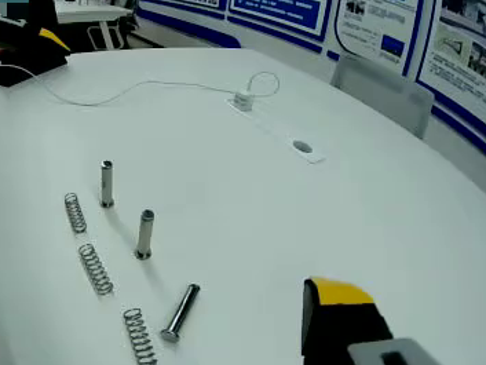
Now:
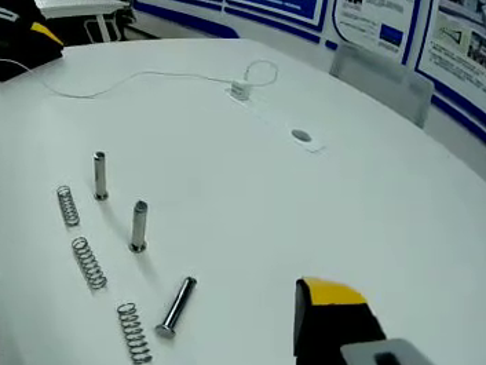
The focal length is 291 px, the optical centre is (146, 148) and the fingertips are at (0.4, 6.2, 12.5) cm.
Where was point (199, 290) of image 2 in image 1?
[203, 296]
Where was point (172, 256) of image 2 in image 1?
[177, 263]
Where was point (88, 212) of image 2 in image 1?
[94, 219]
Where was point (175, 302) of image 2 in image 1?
[179, 308]
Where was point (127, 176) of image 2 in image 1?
[131, 184]
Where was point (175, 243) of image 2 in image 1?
[180, 249]
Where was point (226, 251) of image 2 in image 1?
[229, 258]
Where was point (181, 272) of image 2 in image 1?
[185, 279]
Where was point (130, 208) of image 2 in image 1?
[137, 216]
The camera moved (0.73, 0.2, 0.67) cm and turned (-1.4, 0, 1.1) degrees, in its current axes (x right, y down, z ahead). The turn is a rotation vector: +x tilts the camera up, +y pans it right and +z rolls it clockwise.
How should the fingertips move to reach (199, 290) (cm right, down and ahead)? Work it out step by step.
Same point in image 1: (203, 296)
Lens distortion: too large to triangulate
Estimated depth ≈ 23.6 cm
Right of the camera ≈ 4.8 cm
Down from the camera ≈ 12.8 cm
From the fingertips = (right, down, depth) − fingertips = (4.8, 12.8, 23.6) − (0.4, 6.2, 12.5) = (4.4, 6.6, 11.1) cm
Would the fingertips close on that exact spot? no
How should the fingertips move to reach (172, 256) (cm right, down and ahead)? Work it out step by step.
Same point in image 1: (177, 263)
Lens distortion: small
Without the rotation = (177, 263) rotated by (1.4, 0, -1.1) degrees = (179, 254)
Disparity in x = 179 − 172 = 7 px, too small to triangulate
Estimated depth ≈ 26.6 cm
Right of the camera ≈ 2.5 cm
Down from the camera ≈ 10.5 cm
From the fingertips = (right, down, depth) − fingertips = (2.5, 10.5, 26.6) − (0.4, 6.2, 12.5) = (2.1, 4.3, 14.1) cm
Would the fingertips close on that exact spot? no
